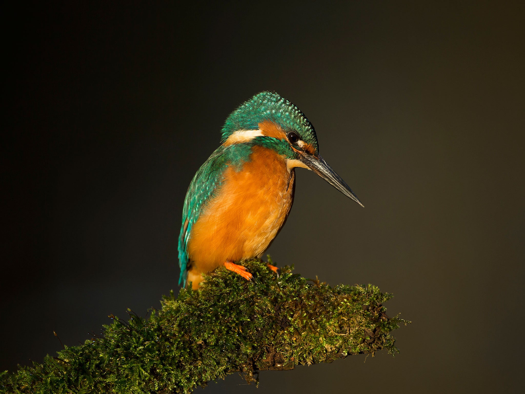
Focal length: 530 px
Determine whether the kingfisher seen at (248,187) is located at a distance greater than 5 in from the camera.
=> yes
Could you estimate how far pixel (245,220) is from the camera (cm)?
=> 26.3
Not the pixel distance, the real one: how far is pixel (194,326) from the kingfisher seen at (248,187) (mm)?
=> 74
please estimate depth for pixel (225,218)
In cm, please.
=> 26.4
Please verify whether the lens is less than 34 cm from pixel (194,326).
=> yes
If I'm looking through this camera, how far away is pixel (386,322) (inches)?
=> 8.7
